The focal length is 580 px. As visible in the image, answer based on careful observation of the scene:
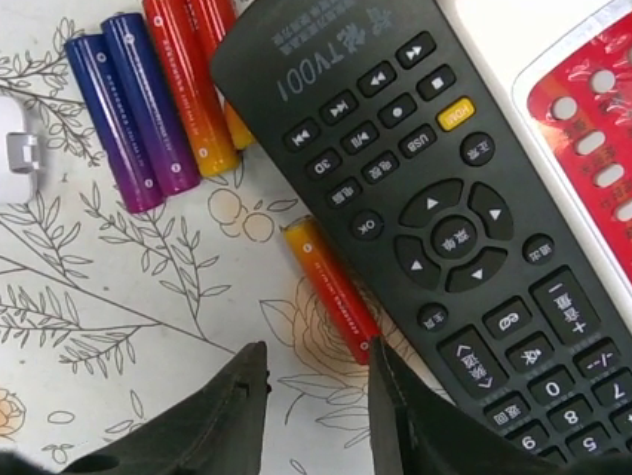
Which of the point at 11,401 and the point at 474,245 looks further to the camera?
the point at 11,401

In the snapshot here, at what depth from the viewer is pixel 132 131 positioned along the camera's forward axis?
14.5 cm

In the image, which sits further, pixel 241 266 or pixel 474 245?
pixel 241 266

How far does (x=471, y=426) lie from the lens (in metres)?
0.089

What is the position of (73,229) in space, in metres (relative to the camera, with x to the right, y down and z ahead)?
(-0.066, -0.002, 0.159)

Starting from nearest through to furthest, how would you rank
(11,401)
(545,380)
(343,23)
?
1. (343,23)
2. (545,380)
3. (11,401)

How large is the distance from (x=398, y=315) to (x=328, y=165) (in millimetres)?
40

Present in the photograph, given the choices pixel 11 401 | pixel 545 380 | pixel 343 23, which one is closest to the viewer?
pixel 343 23

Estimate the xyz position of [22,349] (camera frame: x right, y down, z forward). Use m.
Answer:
(-0.086, 0.033, 0.169)

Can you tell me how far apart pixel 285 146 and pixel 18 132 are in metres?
0.068

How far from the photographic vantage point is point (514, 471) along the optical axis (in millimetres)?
69

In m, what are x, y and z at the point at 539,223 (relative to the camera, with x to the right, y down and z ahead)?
(0.051, -0.003, 0.133)

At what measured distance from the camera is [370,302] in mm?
160

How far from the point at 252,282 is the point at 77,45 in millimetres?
73

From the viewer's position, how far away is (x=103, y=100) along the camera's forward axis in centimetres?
14.3

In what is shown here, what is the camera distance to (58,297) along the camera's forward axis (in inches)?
6.48

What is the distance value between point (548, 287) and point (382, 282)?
0.129 feet

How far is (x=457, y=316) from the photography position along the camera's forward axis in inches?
5.55

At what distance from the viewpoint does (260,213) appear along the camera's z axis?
0.157 meters

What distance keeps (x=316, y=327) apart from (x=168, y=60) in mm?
79

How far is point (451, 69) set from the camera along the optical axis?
4.82 inches

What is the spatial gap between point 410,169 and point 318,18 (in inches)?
1.45

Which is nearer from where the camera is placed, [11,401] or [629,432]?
[629,432]
